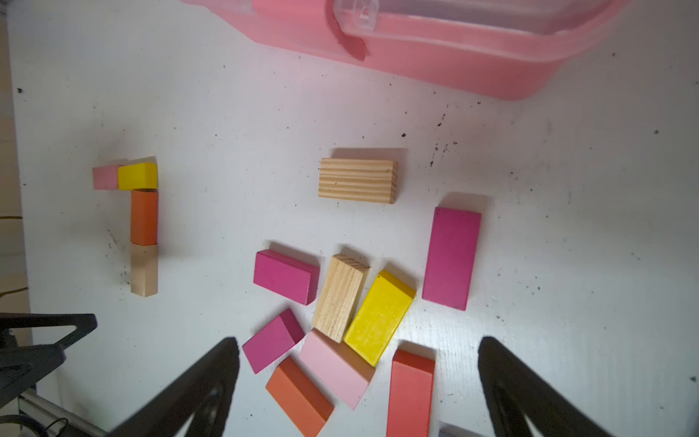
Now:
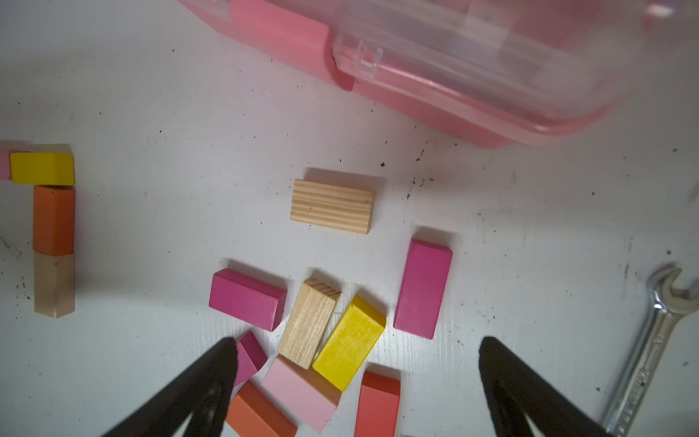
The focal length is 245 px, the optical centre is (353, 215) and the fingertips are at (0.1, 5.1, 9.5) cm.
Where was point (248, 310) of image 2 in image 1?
[286, 286]
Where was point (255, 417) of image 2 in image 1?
[296, 392]
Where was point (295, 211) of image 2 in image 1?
[322, 188]
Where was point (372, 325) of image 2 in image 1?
[400, 297]
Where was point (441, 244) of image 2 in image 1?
[468, 210]
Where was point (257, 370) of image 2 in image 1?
[295, 344]
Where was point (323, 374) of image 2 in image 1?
[354, 347]
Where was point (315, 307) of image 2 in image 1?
[343, 280]
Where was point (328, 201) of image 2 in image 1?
[351, 174]
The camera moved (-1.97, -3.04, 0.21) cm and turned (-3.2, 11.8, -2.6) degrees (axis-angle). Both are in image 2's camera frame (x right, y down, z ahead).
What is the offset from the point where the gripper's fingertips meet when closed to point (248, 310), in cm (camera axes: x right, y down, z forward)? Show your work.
In image 1: (286, 286)
Lens distortion: small
Without the rotation = (286, 286) rotated by (3.2, -11.8, 2.6) degrees = (226, 272)
Shift in y = 272 - 310 = -38 px
Pixels from centre = 272 - 215 = 57 px
Depth = (focal length * move down - pixels from centre * move ahead) / shift = (245 * (-3.04) - 57 * 0.21) / (-38) = (-744.8 - 11.97) / (-38) = -756.77 / (-38) = 19.9 cm
Right of the camera ~ -8.5 cm
Down from the camera ~ 7.3 cm
Offset = (right, down, depth) - fingertips = (-8.5, 7.3, 19.9) - (0.1, 5.1, 9.5) = (-8.6, 2.2, 10.4) cm
Between the fingers? no
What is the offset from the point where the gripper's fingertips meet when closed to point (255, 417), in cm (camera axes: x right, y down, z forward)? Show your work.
In image 1: (296, 392)
Lens distortion: small
Without the rotation = (296, 392) rotated by (3.2, -11.8, 2.6) degrees = (235, 380)
Shift in y = 380 - 417 = -37 px
Pixels from centre = 380 - 215 = 165 px
Depth = (focal length * move down - pixels from centre * move ahead) / shift = (245 * (-3.04) - 165 * 0.21) / (-37) = (-744.8 - 34.65) / (-37) = -779.45 / (-37) = 21.1 cm
Right of the camera ~ -8.5 cm
Down from the camera ~ 16.3 cm
Offset = (right, down, depth) - fingertips = (-8.5, 16.3, 21.1) - (0.1, 5.1, 9.5) = (-8.6, 11.2, 11.6) cm
Between the fingers? no
